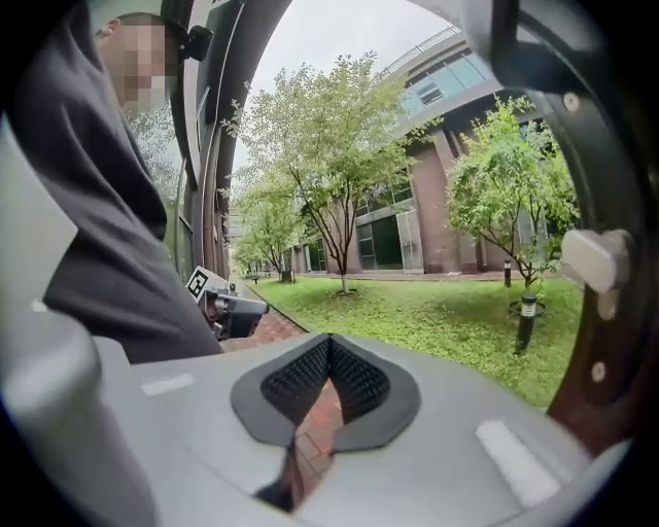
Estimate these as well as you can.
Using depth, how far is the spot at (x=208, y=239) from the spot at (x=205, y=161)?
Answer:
Around 149.0 cm.
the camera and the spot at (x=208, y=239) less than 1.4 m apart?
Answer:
no
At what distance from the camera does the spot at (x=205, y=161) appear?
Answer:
It's about 208.1 cm away.
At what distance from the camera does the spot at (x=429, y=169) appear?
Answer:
About 478.9 cm.
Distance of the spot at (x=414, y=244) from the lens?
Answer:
I'd say 572.5 cm.
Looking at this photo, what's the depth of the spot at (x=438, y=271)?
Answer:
That's 496.0 cm.
